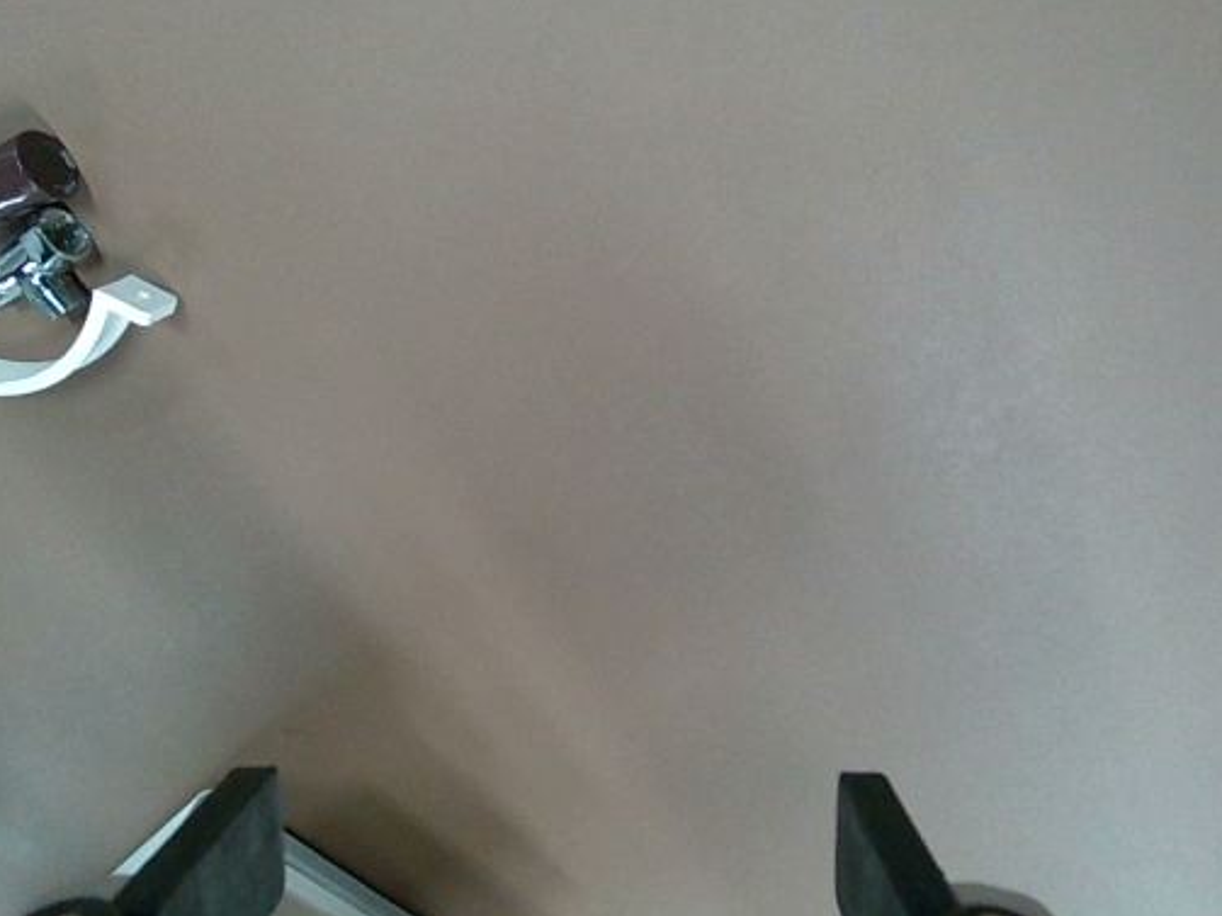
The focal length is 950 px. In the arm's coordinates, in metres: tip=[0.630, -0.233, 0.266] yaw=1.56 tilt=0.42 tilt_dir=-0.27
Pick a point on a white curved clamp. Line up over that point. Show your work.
White curved clamp: pixel (120, 304)
Going straight down, the gripper lands at: (662, 312)
Offset right in the picture ≈ -0.234 m
Offset up in the picture ≈ 0.006 m
Picture right, in the arm's axes = (cos(yaw), sin(yaw)) = (cos(1.56), sin(1.56)) = (0.011, 1.000)
Picture up, in the arm's axes = (-sin(yaw), cos(yaw)) = (-1.000, 0.011)
Move = offset right × picture right + offset up × picture up = -0.234 × (0.011, 1.000) + 0.006 × (-1.000, 0.011) = (-0.009, -0.234) m
New position = tip + move = (0.630, -0.233) + (-0.009, -0.234) = (0.621, -0.467) m
Distance to move = √((-0.009)² + (-0.234)²) = 0.234 m
Lined up before moving (within 0.02 m)? 0.234 ≥ 0.02, so no
